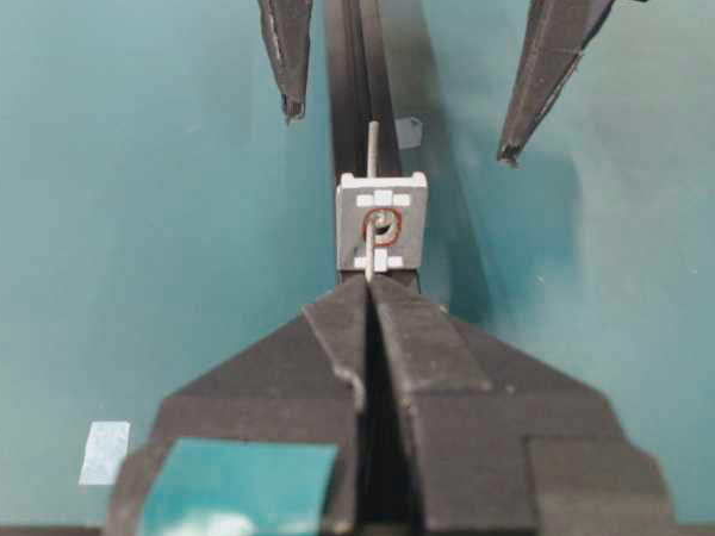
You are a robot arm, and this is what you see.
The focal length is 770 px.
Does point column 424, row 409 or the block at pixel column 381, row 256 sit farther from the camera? The block at pixel column 381, row 256
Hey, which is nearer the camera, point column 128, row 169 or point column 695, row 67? Point column 128, row 169
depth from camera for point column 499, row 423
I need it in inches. 3.1 inches
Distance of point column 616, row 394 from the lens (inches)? 8.2 inches
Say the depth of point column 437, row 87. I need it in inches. 11.6 inches
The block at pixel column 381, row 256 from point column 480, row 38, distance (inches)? 6.5 inches
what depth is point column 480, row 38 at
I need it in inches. 12.4 inches
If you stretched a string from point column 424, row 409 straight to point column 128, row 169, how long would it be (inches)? 7.8 inches
